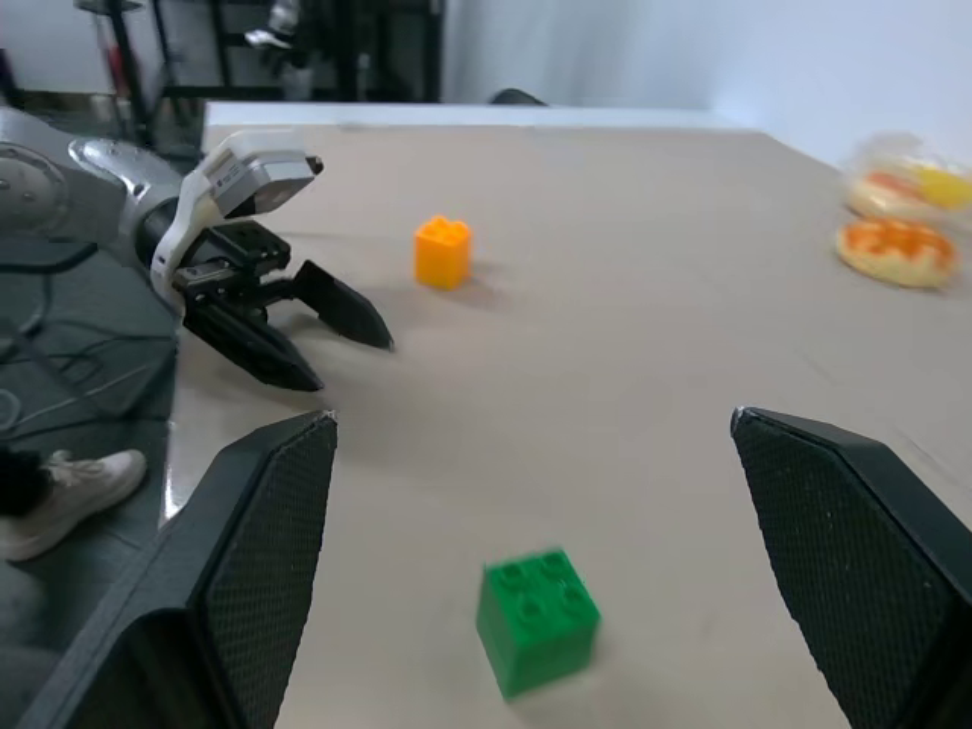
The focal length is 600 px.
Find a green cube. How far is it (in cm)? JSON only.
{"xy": [538, 618], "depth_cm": 18.6}
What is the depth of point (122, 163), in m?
0.34
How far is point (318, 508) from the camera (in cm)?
9.0
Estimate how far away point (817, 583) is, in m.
0.08
